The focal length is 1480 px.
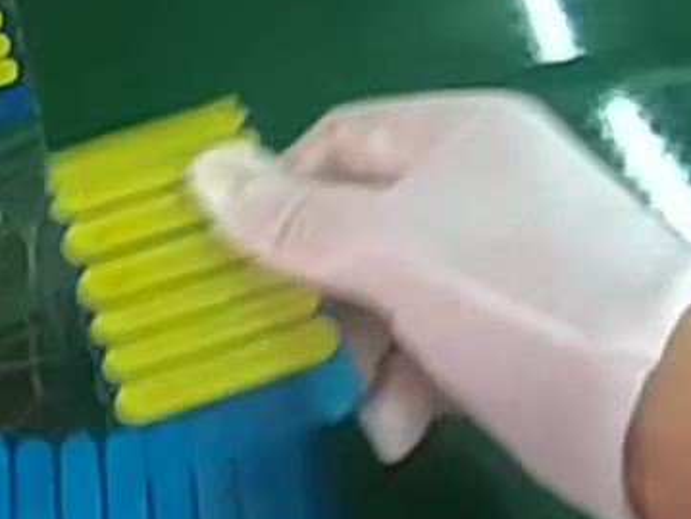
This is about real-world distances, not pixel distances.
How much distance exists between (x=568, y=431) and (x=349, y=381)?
0.182ft

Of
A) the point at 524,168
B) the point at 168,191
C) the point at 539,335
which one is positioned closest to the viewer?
the point at 539,335

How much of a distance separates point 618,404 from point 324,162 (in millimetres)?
99

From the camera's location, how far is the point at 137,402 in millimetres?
329

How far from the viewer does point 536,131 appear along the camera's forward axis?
33.6 cm

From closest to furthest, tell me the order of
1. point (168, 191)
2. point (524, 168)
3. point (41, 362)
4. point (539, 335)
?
point (539, 335), point (524, 168), point (168, 191), point (41, 362)

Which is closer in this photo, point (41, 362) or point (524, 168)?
point (524, 168)

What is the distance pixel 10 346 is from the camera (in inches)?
16.00

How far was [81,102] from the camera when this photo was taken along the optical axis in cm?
45.8

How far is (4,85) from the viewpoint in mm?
458

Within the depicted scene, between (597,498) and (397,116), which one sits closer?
(597,498)

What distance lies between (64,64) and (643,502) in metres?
0.242

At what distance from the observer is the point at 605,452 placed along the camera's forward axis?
0.301 metres

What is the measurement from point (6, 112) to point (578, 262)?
0.715 ft

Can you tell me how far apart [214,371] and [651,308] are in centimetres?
10.0

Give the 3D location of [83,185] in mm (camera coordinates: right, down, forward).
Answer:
(-65, -18, 361)

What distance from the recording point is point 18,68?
1.514 ft

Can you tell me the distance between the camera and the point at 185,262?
35.2 centimetres

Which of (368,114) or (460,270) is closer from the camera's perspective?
(460,270)

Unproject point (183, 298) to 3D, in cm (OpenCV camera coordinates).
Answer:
(-3.8, 0.9, 34.7)

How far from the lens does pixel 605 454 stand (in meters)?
0.302

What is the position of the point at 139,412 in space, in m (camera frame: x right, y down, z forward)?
(-0.046, 0.034, 0.328)

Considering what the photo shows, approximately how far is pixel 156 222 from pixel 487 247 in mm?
90
